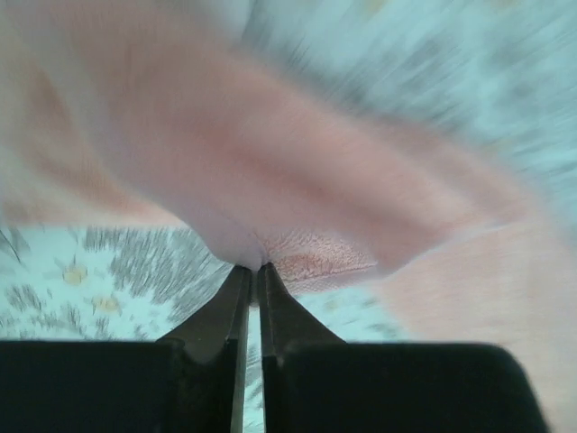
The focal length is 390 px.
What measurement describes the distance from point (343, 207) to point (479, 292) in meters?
0.158

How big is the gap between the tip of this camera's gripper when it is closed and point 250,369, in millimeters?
178

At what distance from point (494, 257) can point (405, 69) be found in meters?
0.175

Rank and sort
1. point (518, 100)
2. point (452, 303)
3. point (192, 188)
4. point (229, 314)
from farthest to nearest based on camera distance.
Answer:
point (452, 303), point (518, 100), point (192, 188), point (229, 314)

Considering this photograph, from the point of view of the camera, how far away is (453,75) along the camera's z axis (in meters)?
0.260

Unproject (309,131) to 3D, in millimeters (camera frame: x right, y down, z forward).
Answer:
(12, -53, 242)

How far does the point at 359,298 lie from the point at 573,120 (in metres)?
0.209

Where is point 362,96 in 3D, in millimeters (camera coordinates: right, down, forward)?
(46, -75, 247)

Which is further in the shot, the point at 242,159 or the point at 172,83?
the point at 242,159

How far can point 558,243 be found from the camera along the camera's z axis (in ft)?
1.133

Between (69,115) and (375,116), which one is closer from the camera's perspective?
(69,115)

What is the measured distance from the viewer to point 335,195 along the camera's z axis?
10.26 inches

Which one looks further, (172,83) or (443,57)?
(443,57)

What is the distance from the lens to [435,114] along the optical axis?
0.267 meters

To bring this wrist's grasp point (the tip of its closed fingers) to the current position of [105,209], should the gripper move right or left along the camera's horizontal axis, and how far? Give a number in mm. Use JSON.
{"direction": "left", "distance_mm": 94}

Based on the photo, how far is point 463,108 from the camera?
272 mm

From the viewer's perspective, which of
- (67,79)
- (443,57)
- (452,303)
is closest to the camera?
(67,79)

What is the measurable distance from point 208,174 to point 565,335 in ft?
1.225

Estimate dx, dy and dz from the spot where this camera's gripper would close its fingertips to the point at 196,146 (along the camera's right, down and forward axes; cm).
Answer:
(-4.1, -6.2, 7.7)

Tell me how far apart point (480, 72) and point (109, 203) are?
0.828 feet

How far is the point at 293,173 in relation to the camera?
0.248 meters

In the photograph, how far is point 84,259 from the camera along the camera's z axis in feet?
0.751

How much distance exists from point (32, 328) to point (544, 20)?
15.34 inches

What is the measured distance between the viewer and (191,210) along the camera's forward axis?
0.766ft

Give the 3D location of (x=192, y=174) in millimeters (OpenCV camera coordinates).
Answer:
(-57, -25, 227)

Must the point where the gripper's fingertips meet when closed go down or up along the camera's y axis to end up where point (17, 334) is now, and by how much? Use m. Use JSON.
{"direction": "down", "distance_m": 0.054}

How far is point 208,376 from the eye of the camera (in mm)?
44
